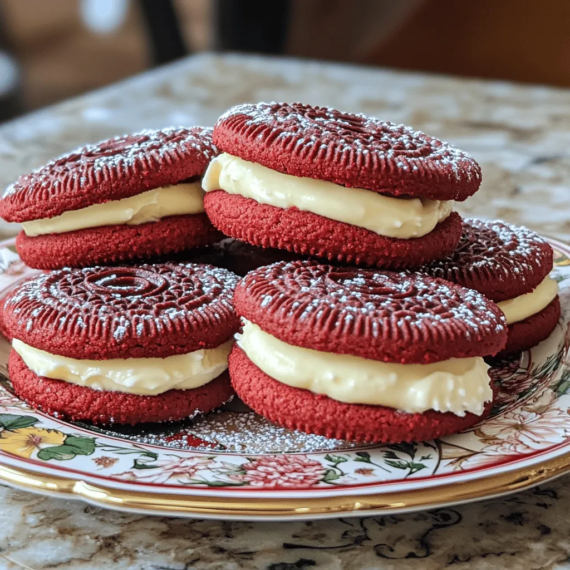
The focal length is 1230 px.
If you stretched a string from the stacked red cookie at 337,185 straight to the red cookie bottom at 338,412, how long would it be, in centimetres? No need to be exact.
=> Roughly 6 cm.
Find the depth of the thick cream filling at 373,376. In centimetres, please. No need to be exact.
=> It's roughly 30 cm from the lens.
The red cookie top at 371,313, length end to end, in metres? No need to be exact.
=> It's 0.07 m long.
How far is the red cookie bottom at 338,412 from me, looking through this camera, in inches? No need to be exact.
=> I'd estimate 12 in.
